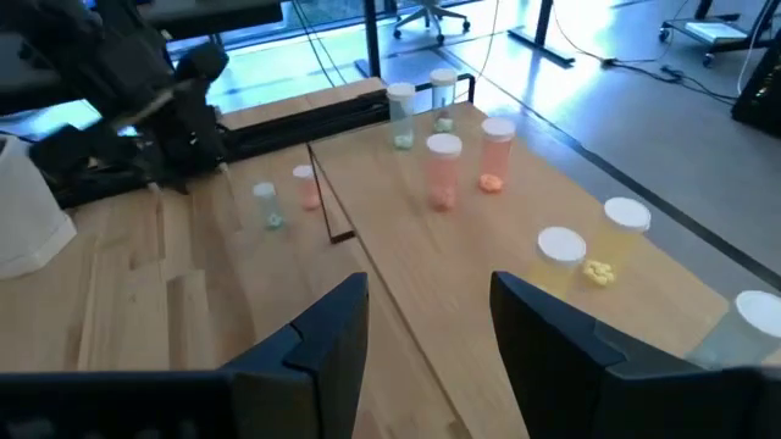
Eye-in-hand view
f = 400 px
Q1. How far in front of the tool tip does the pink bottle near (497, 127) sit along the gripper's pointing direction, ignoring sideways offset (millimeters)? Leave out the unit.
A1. 227

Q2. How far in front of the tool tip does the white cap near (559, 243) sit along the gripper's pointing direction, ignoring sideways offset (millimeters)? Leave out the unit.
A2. 108

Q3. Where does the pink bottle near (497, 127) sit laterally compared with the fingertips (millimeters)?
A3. 68 right

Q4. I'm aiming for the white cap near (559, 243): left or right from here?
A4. right

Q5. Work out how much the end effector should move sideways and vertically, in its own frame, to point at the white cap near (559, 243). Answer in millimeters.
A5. 80 right / 35 down

